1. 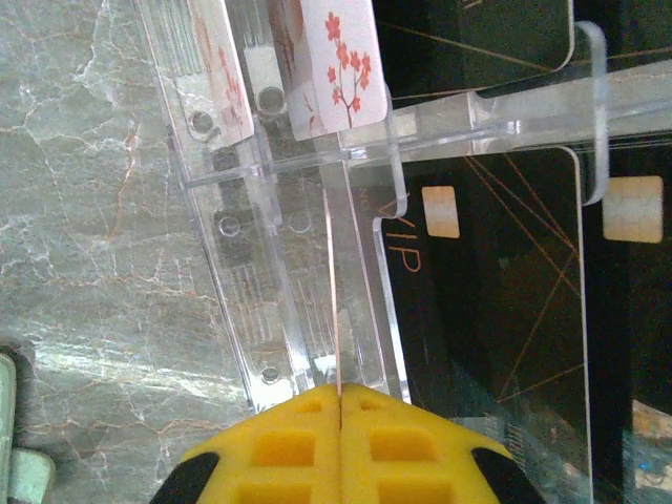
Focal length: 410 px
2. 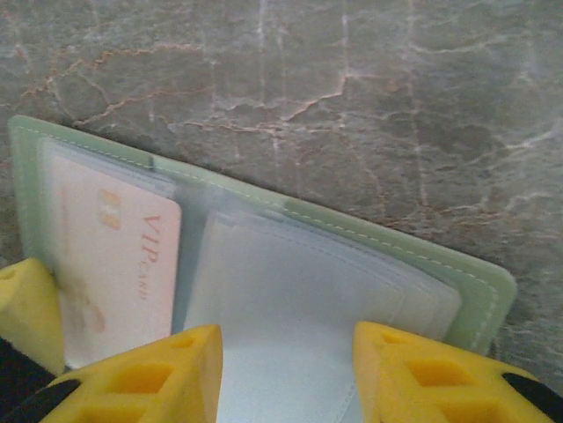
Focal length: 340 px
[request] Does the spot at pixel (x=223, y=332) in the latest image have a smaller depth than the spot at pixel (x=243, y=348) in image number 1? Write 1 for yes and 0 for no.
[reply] 1
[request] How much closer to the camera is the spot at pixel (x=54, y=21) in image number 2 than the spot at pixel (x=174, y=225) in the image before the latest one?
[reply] 35 mm
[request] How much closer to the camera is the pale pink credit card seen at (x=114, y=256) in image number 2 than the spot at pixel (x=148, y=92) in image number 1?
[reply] 21 mm
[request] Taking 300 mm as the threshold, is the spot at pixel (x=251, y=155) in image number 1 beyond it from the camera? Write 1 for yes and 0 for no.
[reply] 0
